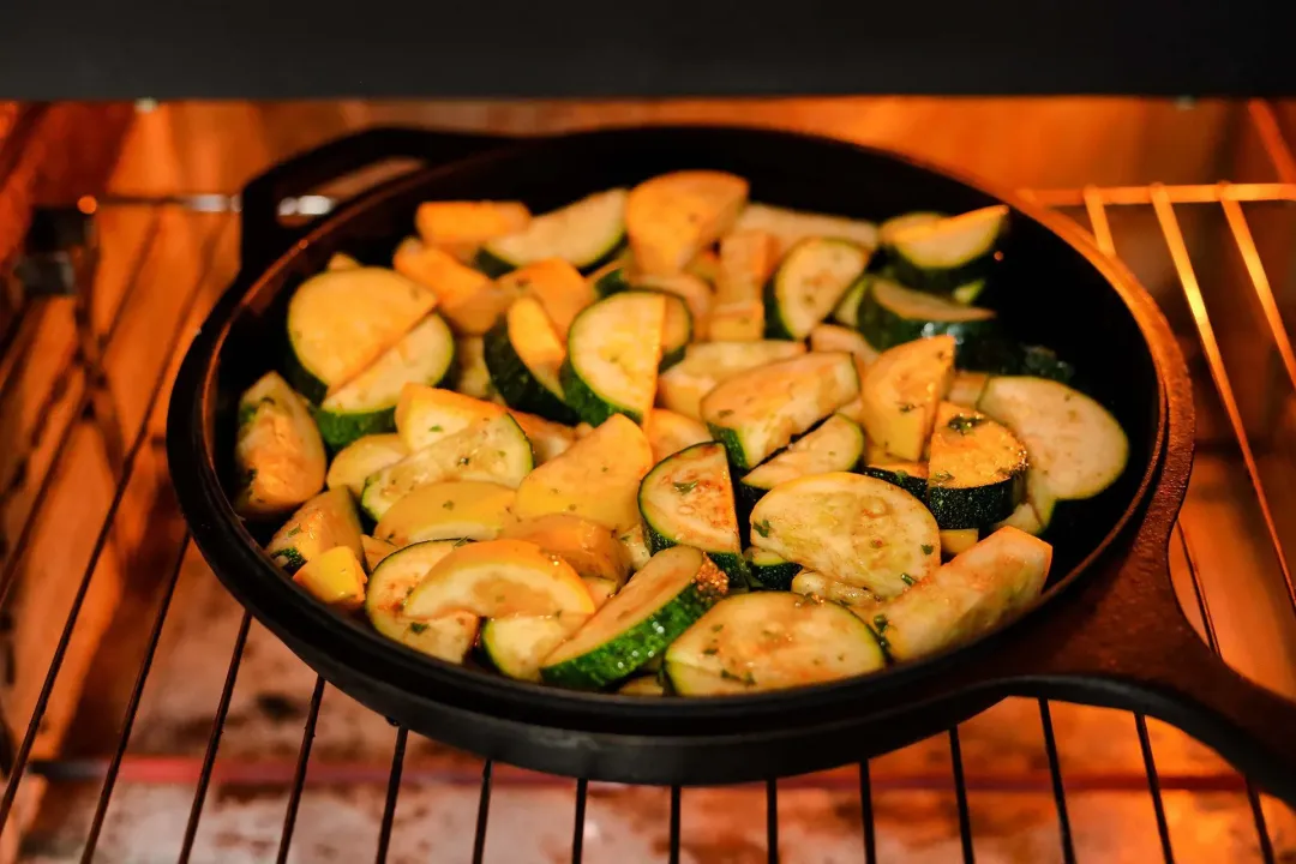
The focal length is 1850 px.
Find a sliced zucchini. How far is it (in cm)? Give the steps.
Position in the image: (771, 646)
Edges: (666, 655), (874, 637)
Size in the image = sqrt((874 - 666)^2 + (655 - 637)^2) = 209 px
True size ≈ 5.2 cm
Distance = focal length * true size / size in the image = 1850 * 5.2 / 209 = 46.0 cm
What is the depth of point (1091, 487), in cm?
51.6
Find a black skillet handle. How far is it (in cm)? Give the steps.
Position in the image: (336, 168)
Edges: (243, 221), (507, 137)
Size in the image = sqrt((507 - 243)^2 + (221 - 137)^2) = 277 px
True size ≈ 9.1 cm
Distance = focal length * true size / size in the image = 1850 * 9.1 / 277 = 60.8 cm
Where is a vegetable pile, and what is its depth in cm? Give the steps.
Position in the image: (667, 437)
Edges: (240, 437), (1121, 443)
Size in the image = sqrt((1121 - 240)^2 + (443 - 437)^2) = 881 px
True size ≈ 25.5 cm
Distance = focal length * true size / size in the image = 1850 * 25.5 / 881 = 53.5 cm
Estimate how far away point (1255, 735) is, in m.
0.404
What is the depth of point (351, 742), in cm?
62.8
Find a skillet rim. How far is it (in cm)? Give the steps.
Position in the image: (549, 700)
Edges: (191, 528), (1163, 443)
Size in the image = sqrt((1163 - 191)^2 + (528 - 443)^2) = 976 px
True size ≈ 24.2 cm
Distance = focal length * true size / size in the image = 1850 * 24.2 / 976 = 45.9 cm
